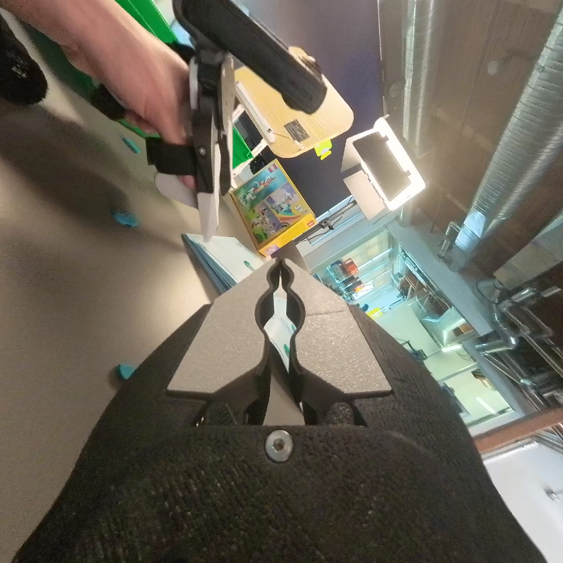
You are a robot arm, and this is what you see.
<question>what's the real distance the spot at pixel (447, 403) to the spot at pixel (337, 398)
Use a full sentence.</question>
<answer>The real-world distance between the spot at pixel (447, 403) and the spot at pixel (337, 398) is approximately 2.8 centimeters.</answer>
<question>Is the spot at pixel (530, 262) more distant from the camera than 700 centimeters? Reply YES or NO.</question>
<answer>NO.</answer>
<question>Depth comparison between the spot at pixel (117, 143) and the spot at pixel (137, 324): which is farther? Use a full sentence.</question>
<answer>Ranking the spot at pixel (117, 143) and the spot at pixel (137, 324) by depth, the farther comes out as the spot at pixel (117, 143).</answer>
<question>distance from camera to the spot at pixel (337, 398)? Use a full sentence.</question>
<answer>Relative to the camera, the spot at pixel (337, 398) sits at a depth of 6.4 centimeters.</answer>
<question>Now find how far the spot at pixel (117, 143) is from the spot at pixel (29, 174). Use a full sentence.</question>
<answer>The distance of the spot at pixel (29, 174) from the spot at pixel (117, 143) is about 14.0 centimeters.</answer>
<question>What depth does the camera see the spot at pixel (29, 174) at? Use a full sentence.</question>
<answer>Measured from the camera, the spot at pixel (29, 174) is 13.7 centimeters away.</answer>
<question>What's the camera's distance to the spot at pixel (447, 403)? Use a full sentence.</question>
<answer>The distance between the lens and the spot at pixel (447, 403) is 6.2 centimeters.</answer>
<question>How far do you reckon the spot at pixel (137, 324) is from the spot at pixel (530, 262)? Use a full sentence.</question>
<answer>The distance separating the spot at pixel (137, 324) and the spot at pixel (530, 262) is roughly 398.2 centimeters.</answer>
